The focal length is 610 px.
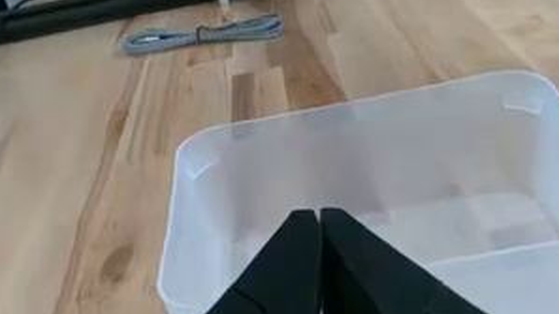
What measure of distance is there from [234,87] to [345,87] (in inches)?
3.87

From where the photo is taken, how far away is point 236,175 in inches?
13.44

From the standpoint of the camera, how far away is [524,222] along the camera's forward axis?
1.064ft

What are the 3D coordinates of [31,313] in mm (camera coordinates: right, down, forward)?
(-135, 85, 332)

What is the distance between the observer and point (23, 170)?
46.5 cm

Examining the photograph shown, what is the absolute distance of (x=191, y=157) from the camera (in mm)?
323

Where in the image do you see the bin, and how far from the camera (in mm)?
(407, 196), 357 mm

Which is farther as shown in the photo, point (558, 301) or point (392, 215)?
point (392, 215)

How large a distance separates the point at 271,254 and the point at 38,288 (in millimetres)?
303

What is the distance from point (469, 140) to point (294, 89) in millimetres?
187

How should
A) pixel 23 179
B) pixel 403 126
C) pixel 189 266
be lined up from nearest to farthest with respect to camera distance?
1. pixel 189 266
2. pixel 403 126
3. pixel 23 179

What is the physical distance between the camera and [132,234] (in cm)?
37.5

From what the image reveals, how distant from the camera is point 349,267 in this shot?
81 mm

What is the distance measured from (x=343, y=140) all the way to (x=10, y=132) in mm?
328

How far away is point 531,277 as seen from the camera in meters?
0.227

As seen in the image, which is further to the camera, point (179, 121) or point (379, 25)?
point (379, 25)

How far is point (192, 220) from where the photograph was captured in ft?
1.008

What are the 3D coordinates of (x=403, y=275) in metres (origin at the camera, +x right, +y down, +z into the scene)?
(0.016, 0.015, 0.078)
